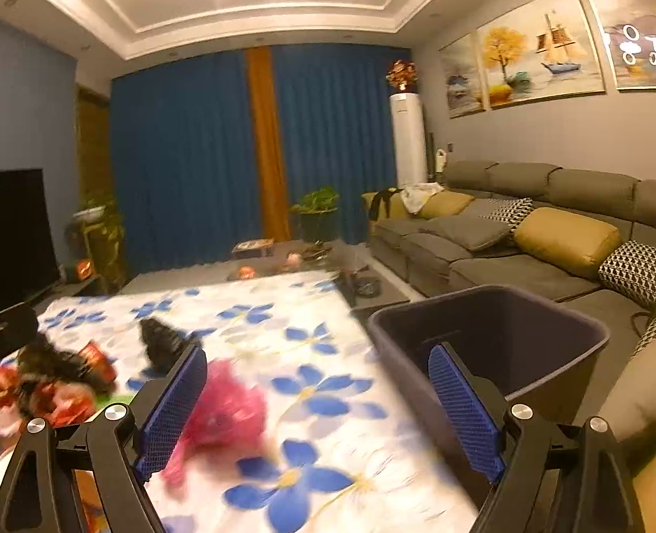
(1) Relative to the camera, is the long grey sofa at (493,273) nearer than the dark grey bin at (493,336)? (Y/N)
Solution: N.
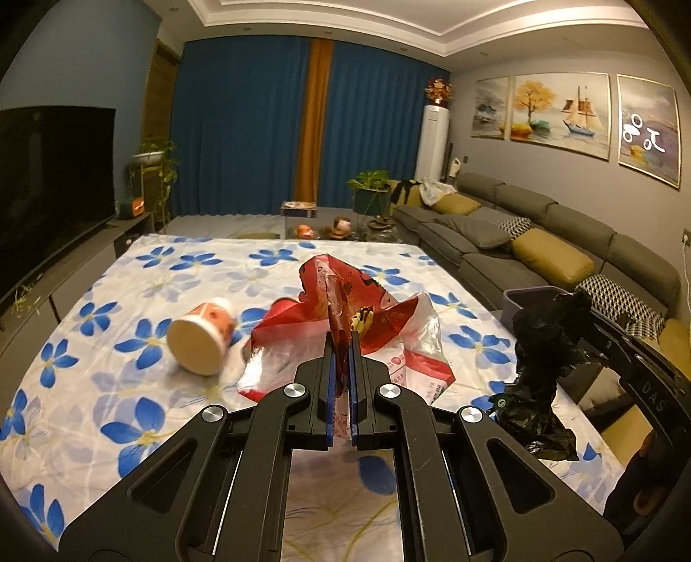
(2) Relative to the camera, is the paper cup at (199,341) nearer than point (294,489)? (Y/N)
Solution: N.
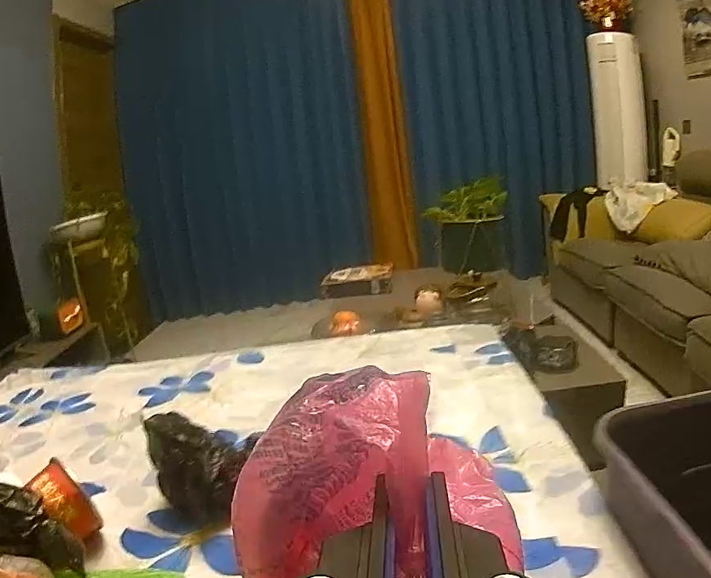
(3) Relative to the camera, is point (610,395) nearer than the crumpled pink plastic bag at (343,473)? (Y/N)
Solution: N.
